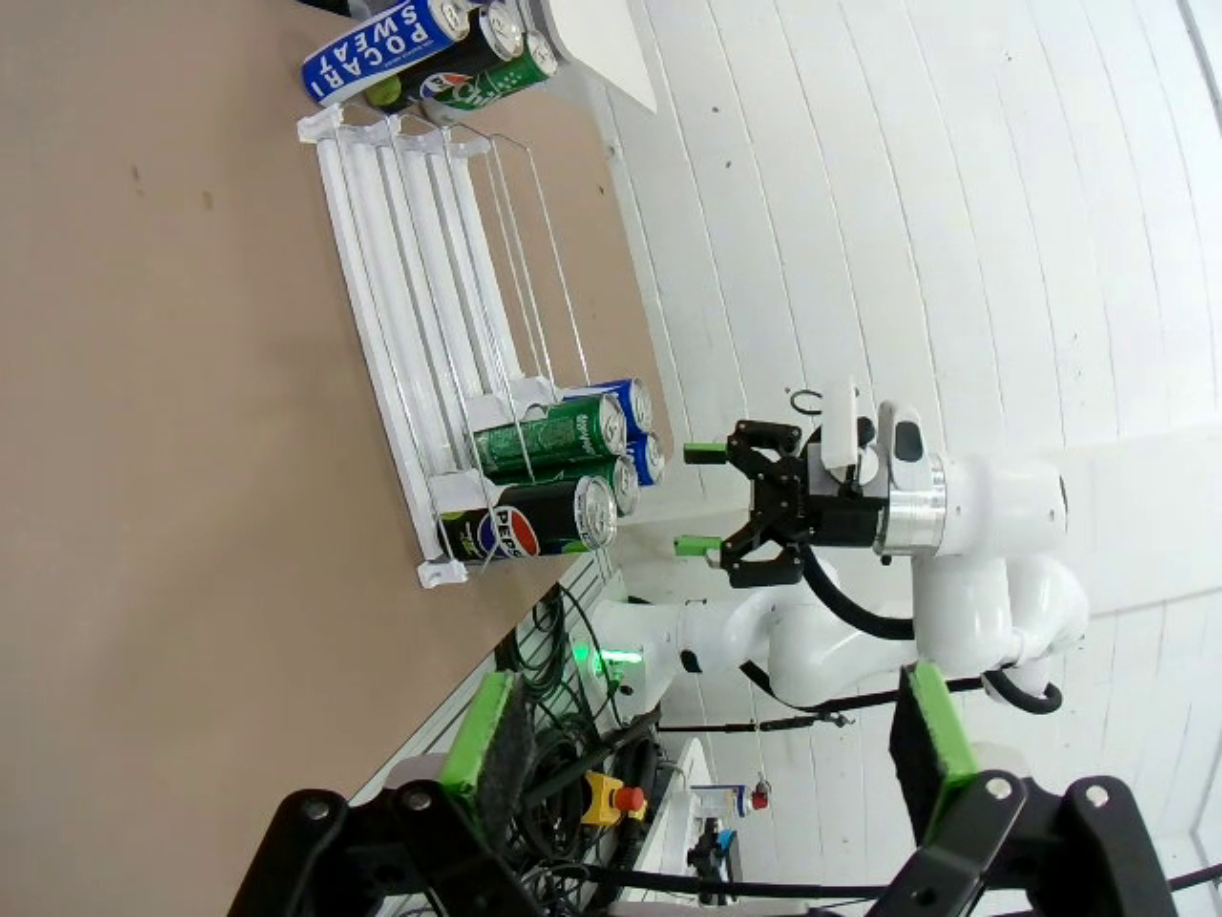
Input: Width of the black can at [566, 516] please. Reply in plain English.
Output: I'd put it at 0.050 meters.
Input: depth of the black can at [566, 516]
Reply in plain English.
Output: Close to 0.485 meters.
Input: Grasp planning: width of the green can at [579, 430]? Reply in plain English.
Output: Around 0.042 meters, I'd say.
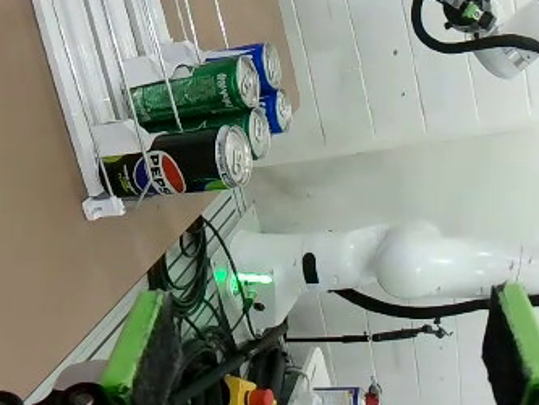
Input: depth of the black can at [211, 159]
Reply in plain English.
Output: Close to 0.484 meters.
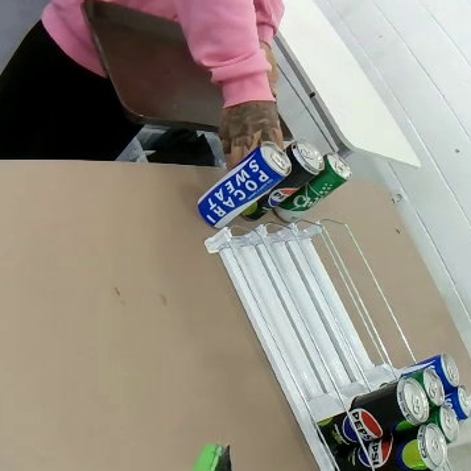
Input: depth of the black can at [308, 160]
Reply in plain English.
Output: Close to 0.617 meters.
